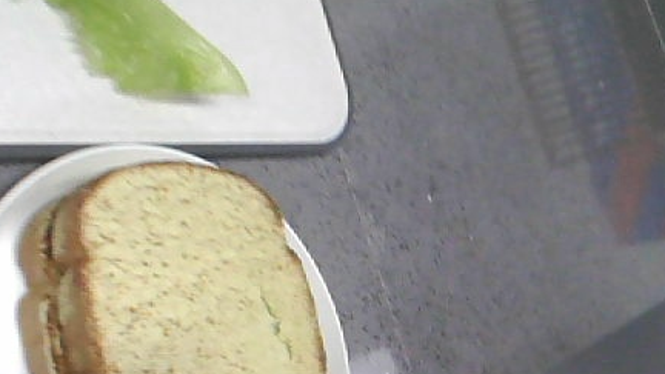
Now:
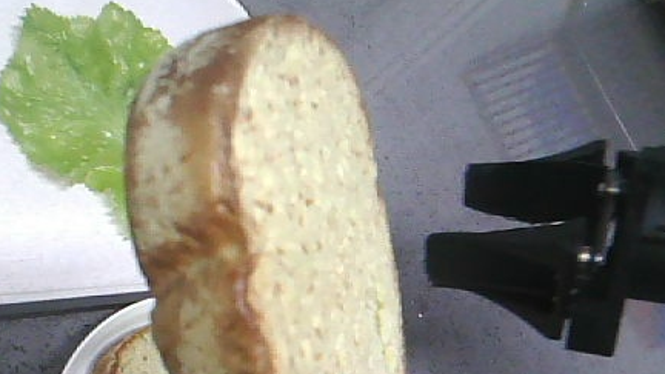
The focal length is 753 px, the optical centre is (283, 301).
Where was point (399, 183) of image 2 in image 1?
[415, 37]
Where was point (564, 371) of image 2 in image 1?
[567, 268]
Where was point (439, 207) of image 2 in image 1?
[457, 69]
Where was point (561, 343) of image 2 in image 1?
[568, 238]
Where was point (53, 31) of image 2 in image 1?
out of view
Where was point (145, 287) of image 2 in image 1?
[112, 137]
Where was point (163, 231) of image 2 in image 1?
moved
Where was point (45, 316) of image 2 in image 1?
out of view
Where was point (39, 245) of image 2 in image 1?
out of view
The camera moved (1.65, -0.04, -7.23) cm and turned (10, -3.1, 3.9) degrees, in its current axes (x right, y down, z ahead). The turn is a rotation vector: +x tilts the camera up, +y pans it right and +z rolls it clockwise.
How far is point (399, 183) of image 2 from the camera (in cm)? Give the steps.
Match in image 1: (415, 37)
Lens distortion: small
With the camera's turn undone = (415, 37) rotated by (-10, 3.1, -3.9) degrees = (437, 166)
Parallax in x = 437 - 399 = 38 px
Pixels from centre = 437 - 283 = 154 px
Depth = (focal length × move right - pixels from centre × move ahead) / parallax = (753 × 1.65 - 154 × (-7.23)) / 38 = (1242.45 - (-1113.42)) / 38 = 2355.87 / 38 = 62.0 cm
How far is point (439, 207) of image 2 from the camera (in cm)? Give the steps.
Match in image 1: (457, 69)
Lens distortion: small
With the camera's turn undone = (457, 69) rotated by (-10, 3.1, -3.9) degrees = (481, 193)
Parallax in x = 481 - 439 = 42 px
Pixels from centre = 481 - 283 = 198 px
Depth = (focal length × move right - pixels from centre × move ahead) / parallax = (753 × 1.65 - 198 × (-7.23)) / 42 = (1242.45 - (-1431.54)) / 42 = 2673.99 / 42 = 63.7 cm
